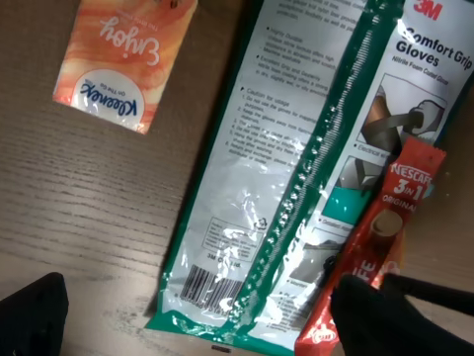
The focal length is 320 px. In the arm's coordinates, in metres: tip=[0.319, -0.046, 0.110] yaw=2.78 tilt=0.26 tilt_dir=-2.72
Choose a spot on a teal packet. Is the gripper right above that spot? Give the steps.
Teal packet: at (300, 148)
Spot straight below the gripper: (161, 180)
Error right in the picture ≈ 0.078 m
Error up in the picture ≈ 0.025 m
Picture right, in the arm's axes = (cos(yaw), sin(yaw)) = (cos(2.78), sin(2.78)) = (-0.935, 0.354)
Picture up, in the arm's axes = (-sin(yaw), cos(yaw)) = (-0.354, -0.935)
Move = error right × picture right + error up × picture up = 0.078 × (-0.935, 0.354) + 0.025 × (-0.354, -0.935) = (-0.082, 0.004) m
Goal = tip + move = (0.319, -0.046) + (-0.082, 0.004) = (0.237, -0.042) m
Distance to move = √((-0.082)² + 0.004²) = 0.082 m
Lined up (within 0.02 m)? 0.082 ≥ 0.02, so no
